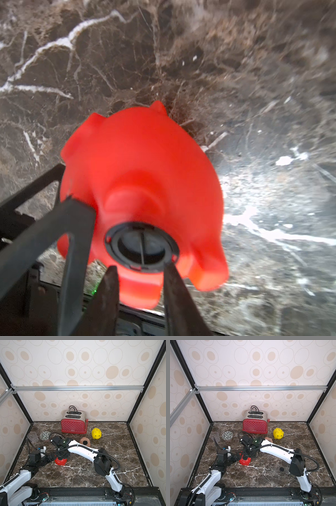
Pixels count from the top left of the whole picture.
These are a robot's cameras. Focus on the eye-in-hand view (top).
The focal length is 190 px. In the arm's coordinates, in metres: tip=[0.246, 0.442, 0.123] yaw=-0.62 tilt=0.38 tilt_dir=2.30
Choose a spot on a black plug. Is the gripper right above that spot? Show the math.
Black plug: at (142, 247)
Spot straight below the gripper: (149, 257)
Gap right in the image ~ -0.003 m
Gap up in the image ~ 0.008 m
Image right, in the arm's axes = (cos(yaw), sin(yaw)) = (cos(-0.62), sin(-0.62)) = (0.814, -0.581)
Image up, in the arm's axes = (-sin(yaw), cos(yaw)) = (0.581, 0.814)
Move = gap right * image right + gap up * image up = -0.003 * (0.814, -0.581) + 0.008 * (0.581, 0.814) = (0.002, 0.008) m
Target = tip + move = (0.246, 0.442) + (0.002, 0.008) = (0.248, 0.450) m
Length of the move = sqrt(0.002**2 + 0.008**2) = 0.008 m
Lined up (within 0.02 m)? 0.008 < 0.02, so yes
